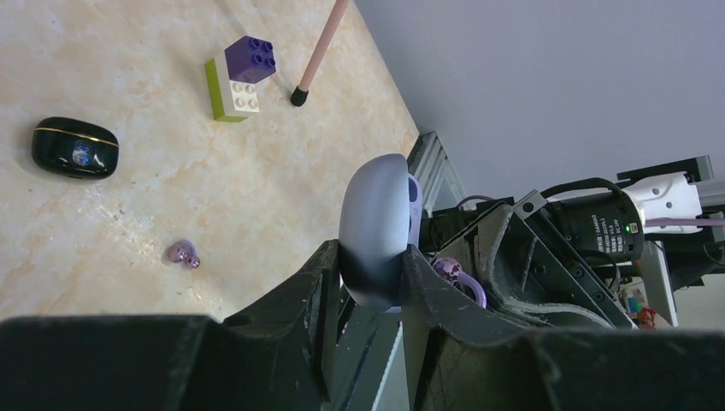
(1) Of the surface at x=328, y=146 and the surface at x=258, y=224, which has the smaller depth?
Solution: surface at x=258, y=224
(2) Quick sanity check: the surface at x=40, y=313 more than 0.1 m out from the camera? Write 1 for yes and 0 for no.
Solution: 1
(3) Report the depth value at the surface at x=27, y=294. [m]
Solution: 0.258
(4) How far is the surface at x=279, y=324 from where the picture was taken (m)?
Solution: 0.072
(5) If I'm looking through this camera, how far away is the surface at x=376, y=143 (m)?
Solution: 0.671
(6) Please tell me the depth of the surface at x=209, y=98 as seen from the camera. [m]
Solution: 0.404
